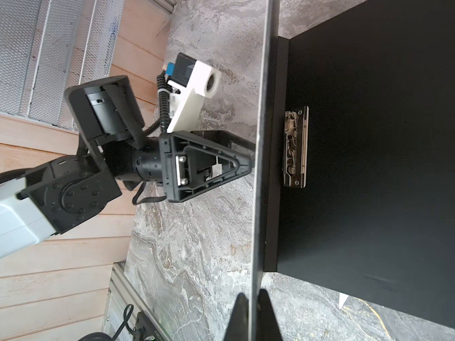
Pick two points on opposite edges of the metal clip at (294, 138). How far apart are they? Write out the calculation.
Physical size ≈ 9.2 cm
Opposite edges: (293, 187), (296, 110)
Apparent size = sqrt((296 - 293)^2 + (187 - 110)^2) = 77 px
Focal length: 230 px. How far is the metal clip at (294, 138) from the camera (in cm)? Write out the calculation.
Distance from the camera = focal length * physical size / apparent size = 230 * 9.2 / 77 = 27.5 cm
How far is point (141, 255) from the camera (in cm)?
55.4
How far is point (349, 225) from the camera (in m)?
0.236
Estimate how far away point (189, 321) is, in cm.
40.1
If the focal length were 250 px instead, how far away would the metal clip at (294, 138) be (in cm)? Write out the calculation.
Distance from the camera = focal length * physical size / apparent size = 250 * 9.2 / 77 = 29.9 cm
